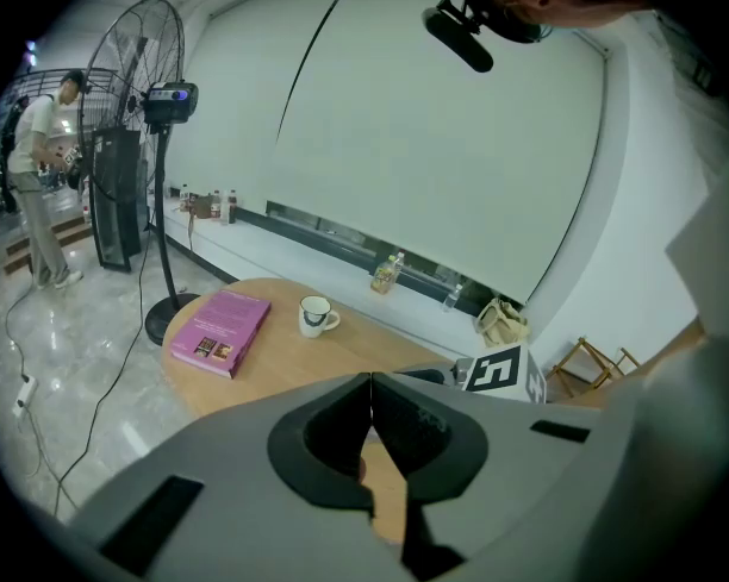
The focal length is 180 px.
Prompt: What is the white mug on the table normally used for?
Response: Drinking beverages

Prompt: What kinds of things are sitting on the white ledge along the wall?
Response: Plastic bottles and a beige bag

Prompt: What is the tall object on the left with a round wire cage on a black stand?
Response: It is a standing electric fan.

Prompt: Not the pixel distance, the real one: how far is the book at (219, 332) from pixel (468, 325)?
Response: approx. 1127 mm

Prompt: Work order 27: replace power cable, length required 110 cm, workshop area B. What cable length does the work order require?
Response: The work order requires a cable length of 110 cm.

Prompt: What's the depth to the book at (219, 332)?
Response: approx. 345 mm

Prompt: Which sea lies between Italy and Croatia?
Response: The Adriatic Sea lies between Italy and Croatia.

